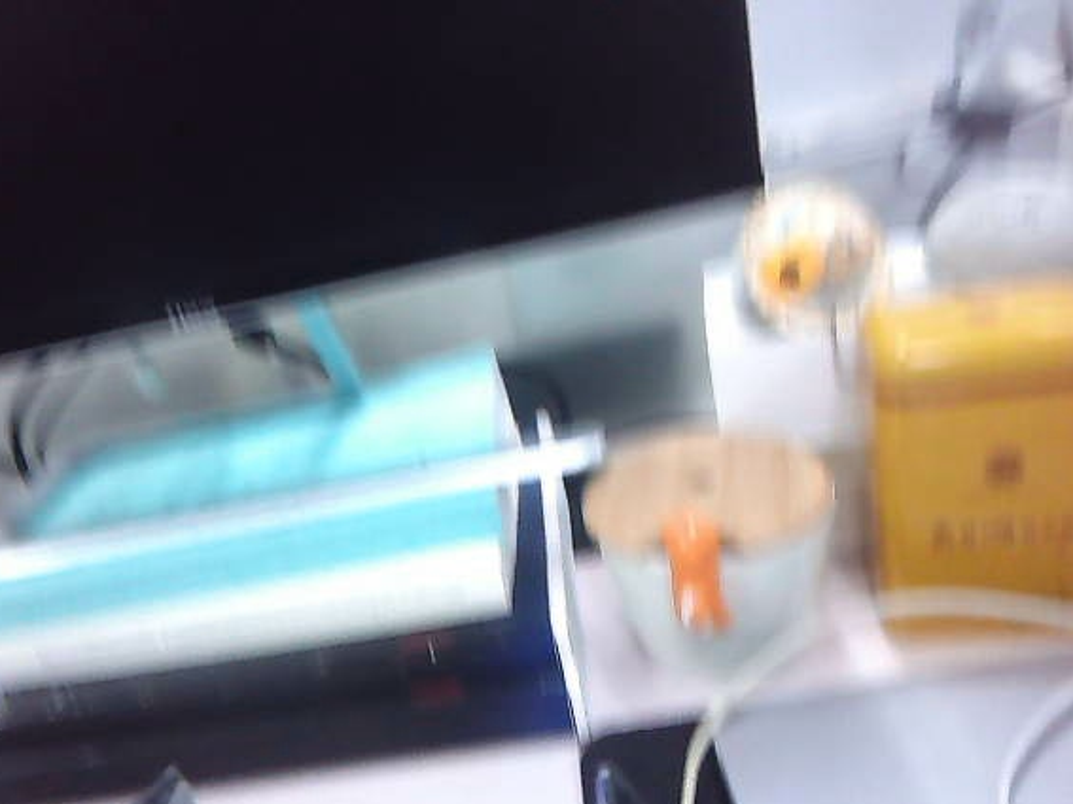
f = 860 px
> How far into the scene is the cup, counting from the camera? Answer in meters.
0.328 metres
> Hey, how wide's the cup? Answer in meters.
0.093 metres
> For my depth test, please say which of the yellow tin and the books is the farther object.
the books
